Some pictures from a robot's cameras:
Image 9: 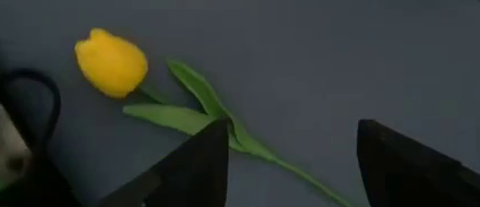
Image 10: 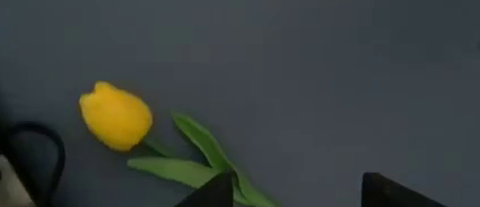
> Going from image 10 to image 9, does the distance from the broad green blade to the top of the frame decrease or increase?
decrease
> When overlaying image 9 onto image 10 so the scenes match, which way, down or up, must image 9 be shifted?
down
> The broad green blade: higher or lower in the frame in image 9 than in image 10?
higher
